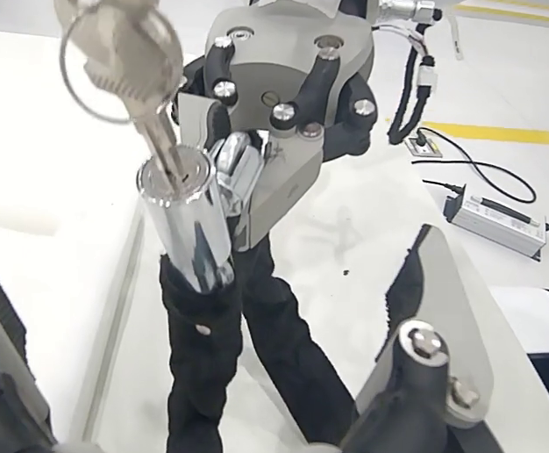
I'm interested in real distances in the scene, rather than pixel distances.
line length the point at x=299, y=291 to the point at x=420, y=145:
155.9 cm
line length the point at x=24, y=437 to the point at x=44, y=90:
45.5 cm
line length the point at x=100, y=329 to the point at x=180, y=8:
243.3 cm
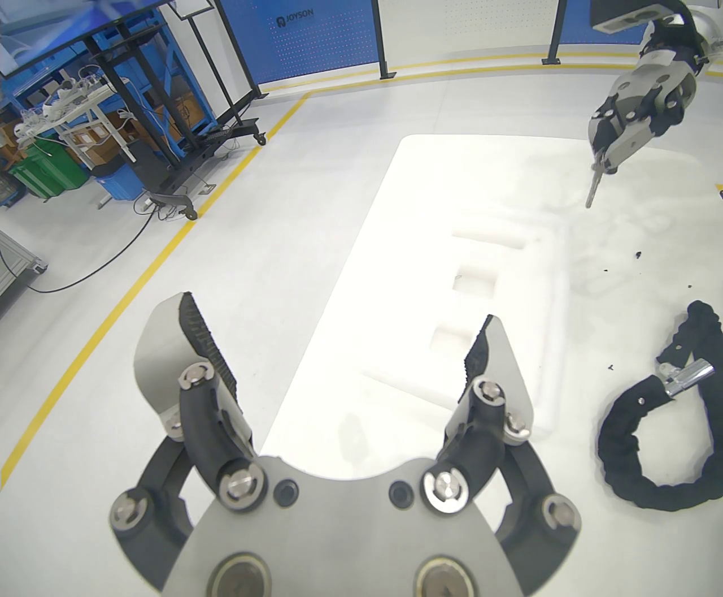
line length the point at x=178, y=355 to the point at x=111, y=93:
267.9 cm
line length the point at x=587, y=47 to the point at x=234, y=428:
356.6 cm
line length the point at x=195, y=95 to the point at x=443, y=167:
307.9 cm
